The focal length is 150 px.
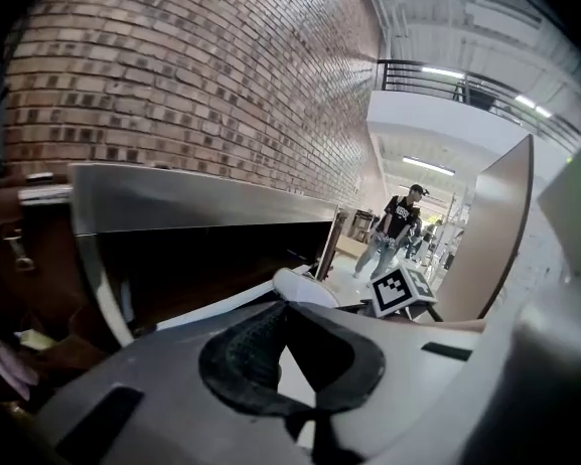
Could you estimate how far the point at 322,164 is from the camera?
1.388 m

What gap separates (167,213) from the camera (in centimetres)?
15.8

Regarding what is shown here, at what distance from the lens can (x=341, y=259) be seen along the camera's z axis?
3.210 meters

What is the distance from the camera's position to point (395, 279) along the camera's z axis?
7.82 inches

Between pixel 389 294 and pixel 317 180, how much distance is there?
1376mm

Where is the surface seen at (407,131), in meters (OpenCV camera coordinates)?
(1.753, -1.505, 1.714)

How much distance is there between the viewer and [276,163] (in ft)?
3.082

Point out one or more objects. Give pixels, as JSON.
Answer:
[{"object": "slipper", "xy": [308, 286]}]

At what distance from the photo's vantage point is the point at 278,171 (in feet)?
3.225

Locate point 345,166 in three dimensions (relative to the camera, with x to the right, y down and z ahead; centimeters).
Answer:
(73.2, -86.8, 186.0)

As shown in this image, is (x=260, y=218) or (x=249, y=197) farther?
(x=260, y=218)

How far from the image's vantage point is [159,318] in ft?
0.775

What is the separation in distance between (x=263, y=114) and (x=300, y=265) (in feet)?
2.737

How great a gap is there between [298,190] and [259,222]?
3.305 feet

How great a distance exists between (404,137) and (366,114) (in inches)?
28.58

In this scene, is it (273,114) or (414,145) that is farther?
(414,145)

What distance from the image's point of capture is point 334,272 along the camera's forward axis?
2.530m

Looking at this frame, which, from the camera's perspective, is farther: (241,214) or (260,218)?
(260,218)
